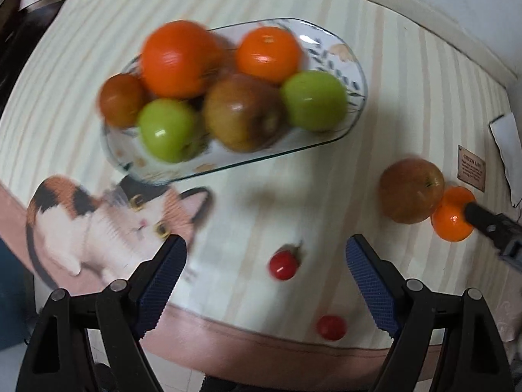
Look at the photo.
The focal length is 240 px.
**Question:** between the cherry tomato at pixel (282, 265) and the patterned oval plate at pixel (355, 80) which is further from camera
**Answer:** the patterned oval plate

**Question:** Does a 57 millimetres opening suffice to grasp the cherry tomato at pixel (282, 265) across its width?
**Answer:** yes

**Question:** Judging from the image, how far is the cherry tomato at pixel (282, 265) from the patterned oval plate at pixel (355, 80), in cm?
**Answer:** 19.4 centimetres

